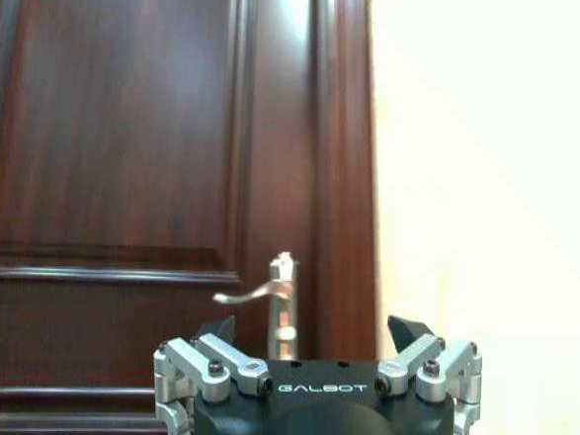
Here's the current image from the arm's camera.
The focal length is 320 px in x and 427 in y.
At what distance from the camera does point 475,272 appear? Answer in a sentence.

From the viewpoint of this photo, point 475,272 is 42 cm away.

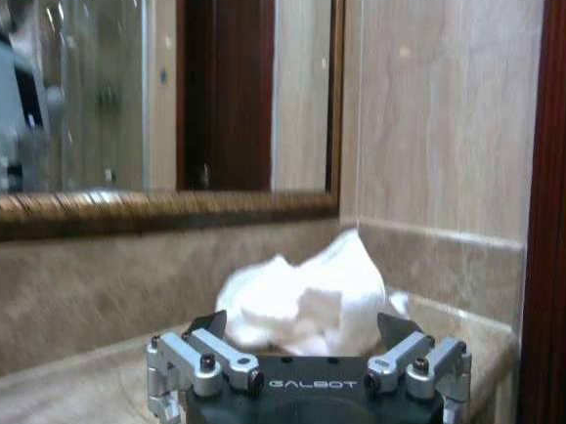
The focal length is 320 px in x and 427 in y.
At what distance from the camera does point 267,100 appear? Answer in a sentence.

From the viewpoint of this photo, point 267,100 is 107 cm away.

